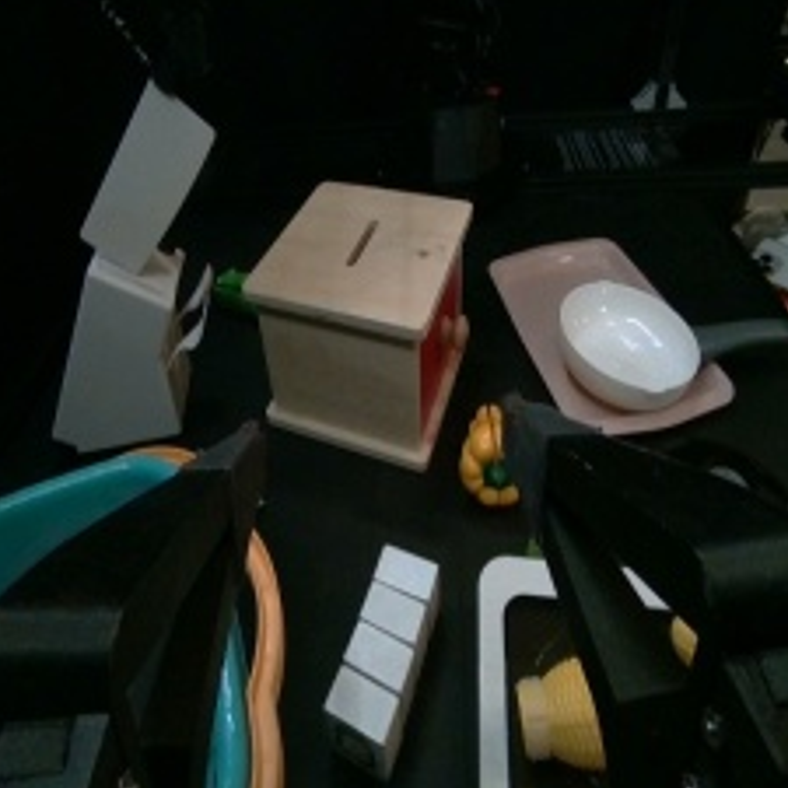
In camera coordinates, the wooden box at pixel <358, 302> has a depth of 36.1 cm.
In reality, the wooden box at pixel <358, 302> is 17.4 cm wide.
